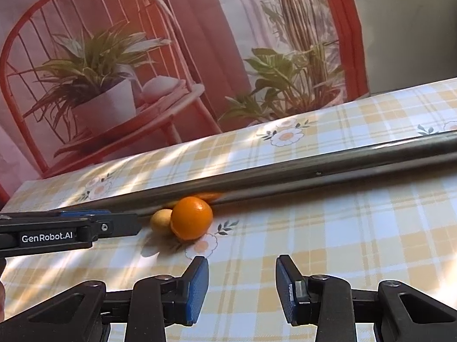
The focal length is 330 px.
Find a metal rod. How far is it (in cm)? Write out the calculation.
Position in the image: (344, 166)
Edges: (333, 152), (338, 183)
Apparent span = sqrt((338 - 333)^2 + (183 - 152)^2) = 31 px
Physical span: about 2.6 cm
Distance from the camera = focal length * physical span / apparent span = 330 * 2.6 / 31 = 27.7 cm
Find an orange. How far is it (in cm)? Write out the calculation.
Position in the image: (191, 215)
Edges: (180, 239), (200, 199)
Apparent span = sqrt((200 - 180)^2 + (239 - 199)^2) = 45 px
Physical span: about 3.8 cm
Distance from the camera = focal length * physical span / apparent span = 330 * 3.8 / 45 = 27.9 cm
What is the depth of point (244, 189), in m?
0.28
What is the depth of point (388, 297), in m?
0.08
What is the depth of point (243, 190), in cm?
28.1
